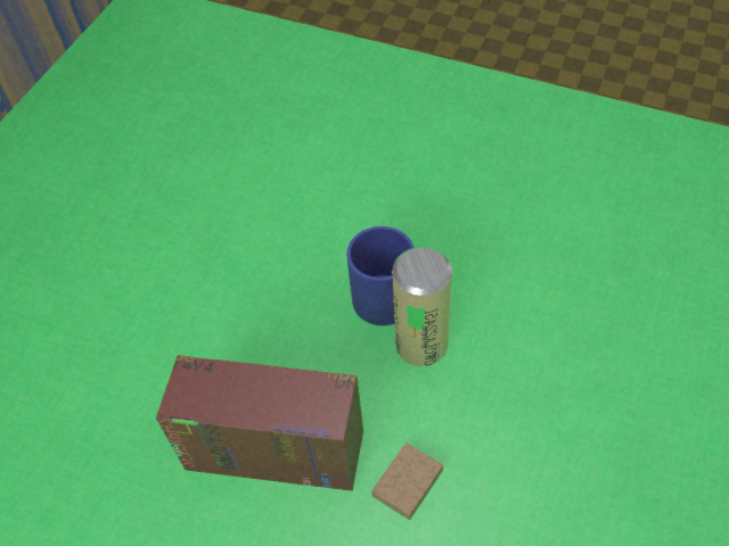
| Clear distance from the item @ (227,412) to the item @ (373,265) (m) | 0.12 |
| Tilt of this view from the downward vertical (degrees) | 36 |
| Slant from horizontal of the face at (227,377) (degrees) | 0 |
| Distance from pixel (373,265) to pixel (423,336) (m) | 0.13 |
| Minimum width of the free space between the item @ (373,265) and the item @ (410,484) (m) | 0.14 |
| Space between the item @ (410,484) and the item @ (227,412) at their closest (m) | 0.02 |
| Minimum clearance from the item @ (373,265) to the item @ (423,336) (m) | 0.01 |
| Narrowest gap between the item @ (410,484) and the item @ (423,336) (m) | 0.09 |
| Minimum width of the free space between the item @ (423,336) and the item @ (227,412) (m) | 0.08 |
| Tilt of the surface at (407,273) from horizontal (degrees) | 0 |
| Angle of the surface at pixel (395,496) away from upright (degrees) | 89 |
